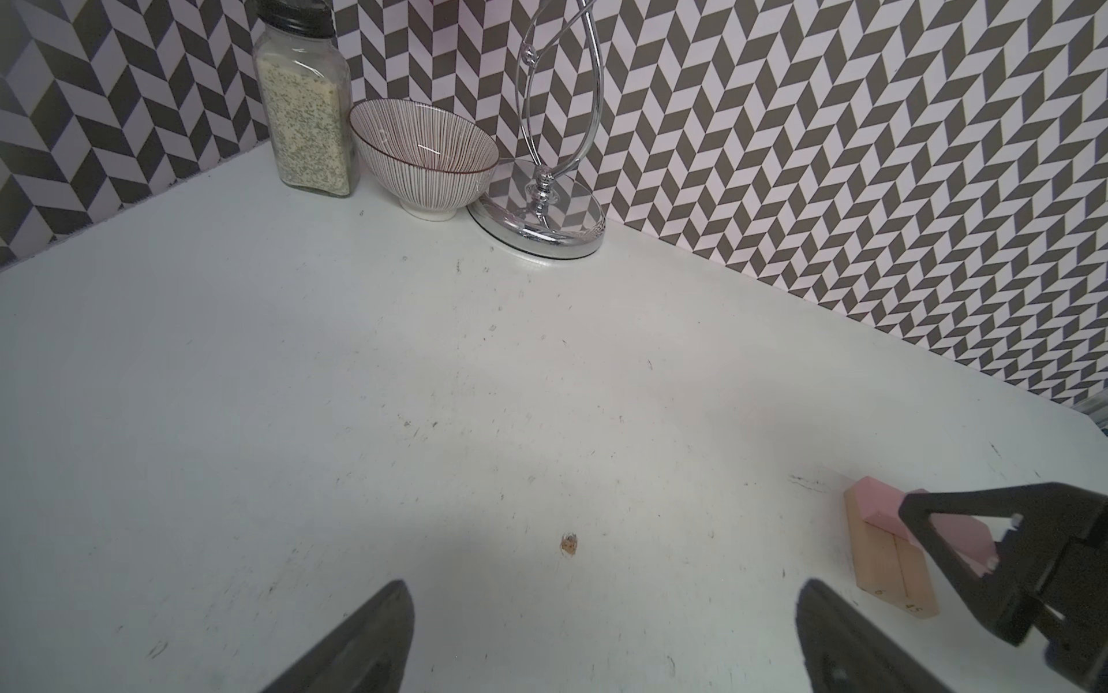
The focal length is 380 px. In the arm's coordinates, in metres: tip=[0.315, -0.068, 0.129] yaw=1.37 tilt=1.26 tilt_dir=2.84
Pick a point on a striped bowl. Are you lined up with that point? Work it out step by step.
Striped bowl: at (429, 155)
Where the gripper would land if lowered straight down: (510, 684)
Error right in the image ≈ -0.141 m
Error up in the image ≈ 0.375 m
Image right, in the arm's axes = (cos(yaw), sin(yaw)) = (cos(1.37), sin(1.37)) = (0.199, 0.980)
Image up, in the arm's axes = (-sin(yaw), cos(yaw)) = (-0.980, 0.199)
Move = error right × image right + error up × image up = -0.141 × (0.199, 0.980) + 0.375 × (-0.980, 0.199) = (-0.396, -0.064) m
New position = tip + move = (0.315, -0.068) + (-0.396, -0.064) = (-0.081, -0.132) m
Length of the move = √((-0.396)² + (-0.064)²) = 0.401 m
Lined up (within 0.02 m)? 0.401 ≥ 0.02, so no
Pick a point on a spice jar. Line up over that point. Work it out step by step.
Spice jar: at (298, 59)
Where the gripper would land if lowered straight down: (510, 684)
Error right in the image ≈ -0.208 m
Error up in the image ≈ 0.300 m
Image right, in the arm's axes = (cos(yaw), sin(yaw)) = (cos(1.37), sin(1.37)) = (0.199, 0.980)
Image up, in the arm's axes = (-sin(yaw), cos(yaw)) = (-0.980, 0.199)
Move = error right × image right + error up × image up = -0.208 × (0.199, 0.980) + 0.300 × (-0.980, 0.199) = (-0.335, -0.144) m
New position = tip + move = (0.315, -0.068) + (-0.335, -0.144) = (-0.020, -0.212) m
Length of the move = √((-0.335)² + (-0.144)²) = 0.365 m
Lined up before the move (within 0.02 m)? 0.365 ≥ 0.02, so no
